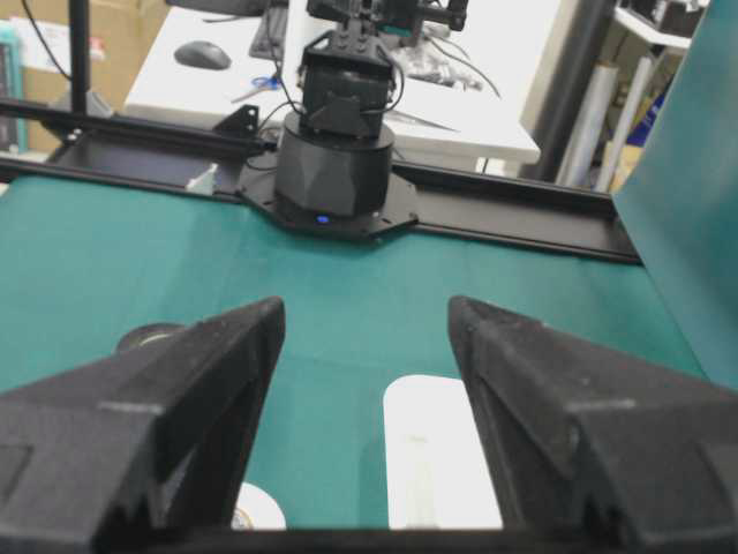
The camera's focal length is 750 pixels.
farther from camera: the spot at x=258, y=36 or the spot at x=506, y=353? The spot at x=258, y=36.
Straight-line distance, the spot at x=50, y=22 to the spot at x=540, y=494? 2285mm.
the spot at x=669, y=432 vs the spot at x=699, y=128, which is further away The spot at x=699, y=128.
